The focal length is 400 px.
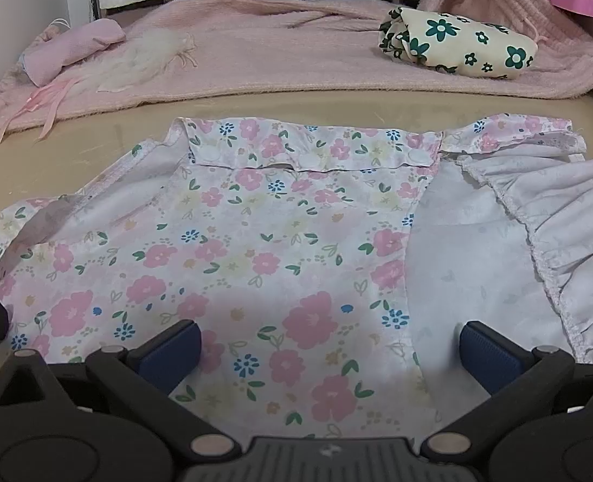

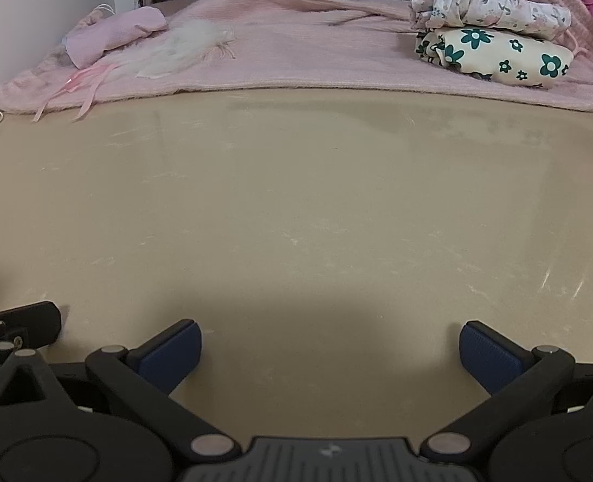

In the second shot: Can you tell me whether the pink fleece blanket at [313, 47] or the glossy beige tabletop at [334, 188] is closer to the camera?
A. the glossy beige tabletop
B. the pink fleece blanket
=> A
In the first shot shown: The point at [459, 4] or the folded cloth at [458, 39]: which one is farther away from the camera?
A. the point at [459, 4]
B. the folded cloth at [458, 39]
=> A
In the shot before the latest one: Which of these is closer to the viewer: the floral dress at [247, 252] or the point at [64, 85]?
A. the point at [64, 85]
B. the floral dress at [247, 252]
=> B
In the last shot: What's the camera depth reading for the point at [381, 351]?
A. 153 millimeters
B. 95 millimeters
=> A
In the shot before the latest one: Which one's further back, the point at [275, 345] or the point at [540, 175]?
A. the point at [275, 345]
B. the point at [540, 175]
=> B
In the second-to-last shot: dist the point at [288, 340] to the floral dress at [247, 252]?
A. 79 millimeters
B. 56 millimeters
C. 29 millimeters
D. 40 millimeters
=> B
